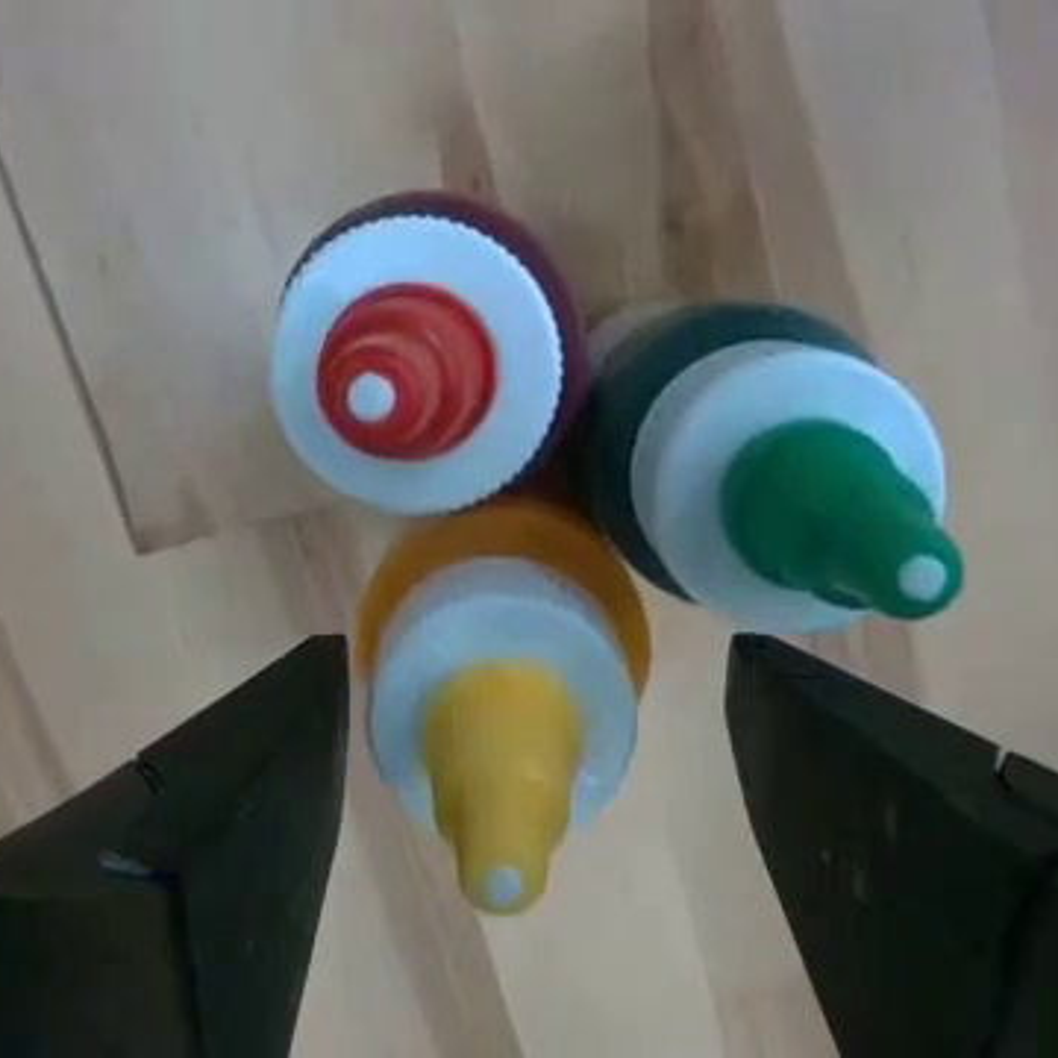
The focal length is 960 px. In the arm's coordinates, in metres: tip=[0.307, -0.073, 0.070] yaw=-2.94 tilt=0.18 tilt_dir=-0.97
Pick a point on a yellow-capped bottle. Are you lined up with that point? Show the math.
Yellow-capped bottle: at (501, 692)
Going straight down, the gripper lands at: (560, 690)
Error right in the image ≈ -0.007 m
Error up in the image ≈ 0.007 m
Image right, in the arm's axes = (cos(yaw), sin(yaw)) = (cos(-2.94), sin(-2.94)) = (-0.980, -0.200)
Image up, in the arm's axes = (-sin(yaw), cos(yaw)) = (0.200, -0.980)
Move = error right × image right + error up × image up = -0.007 × (-0.980, -0.200) + 0.007 × (0.200, -0.980) = (0.008, -0.005) m
Goal = tip + move = (0.307, -0.073) + (0.008, -0.005) = (0.315, -0.078) m
Length of the move = √(0.008² + (-0.005)²) = 0.009 m
Lined up (within 0.02 m)? 0.009 < 0.02, so yes
